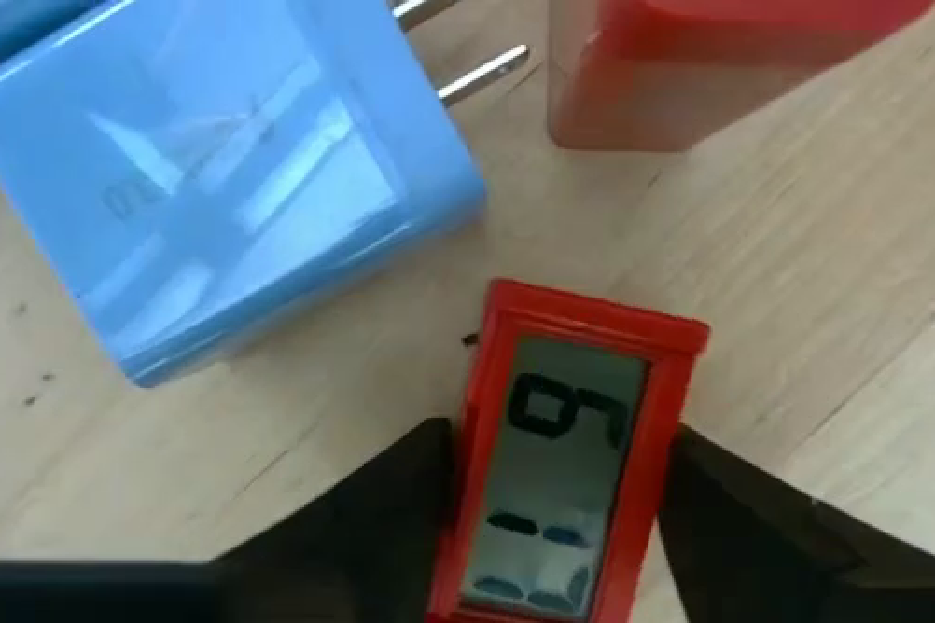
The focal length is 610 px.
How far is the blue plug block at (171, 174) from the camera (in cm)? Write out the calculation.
Physical span ~ 4.7 cm
Endpoints: (42, 248), (406, 42)
Span in pixels = sqrt((406 - 42)**2 + (248 - 42)**2) = 418 px
Distance = focal length * physical span / span in pixels = 610 * 4.7 / 418 = 6.9 cm
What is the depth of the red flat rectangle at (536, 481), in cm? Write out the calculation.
Physical span ~ 3.2 cm
Endpoints: (458, 464), (659, 508)
Span in pixels = sqrt((659 - 458)**2 + (508 - 464)**2) = 206 px
Distance = focal length * physical span / span in pixels = 610 * 3.2 / 206 = 9.5 cm
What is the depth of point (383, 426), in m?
0.10
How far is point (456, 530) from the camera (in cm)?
9.4
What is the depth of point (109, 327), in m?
0.07
